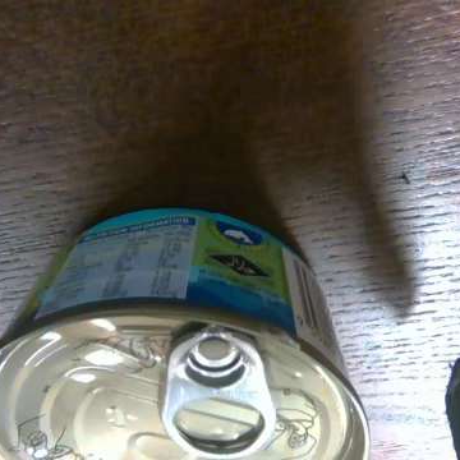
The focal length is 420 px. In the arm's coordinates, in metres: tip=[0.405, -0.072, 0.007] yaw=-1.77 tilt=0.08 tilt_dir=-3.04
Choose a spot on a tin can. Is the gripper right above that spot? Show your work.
Tin can: pixel (165, 359)
Going straight down, the gripper lands at: (235, 380)
Error right in the image ≈ -0.012 m
Error up in the image ≈ 0.023 m
Image right, in the arm's axes = (cos(yaw), sin(yaw)) = (cos(-1.77), sin(-1.77)) = (-0.198, -0.980)
Image up, in the arm's axes = (-sin(yaw), cos(yaw)) = (0.980, -0.198)
Move = error right × image right + error up × image up = -0.012 × (-0.198, -0.980) + 0.023 × (0.980, -0.198) = (0.025, 0.007) m
Target = tip + move = (0.405, -0.072) + (0.025, 0.007) = (0.430, -0.065) m
Distance to move = √(0.025² + 0.007²) = 0.026 m
Lined up (within 0.02 m)? 0.026 ≥ 0.02, so no
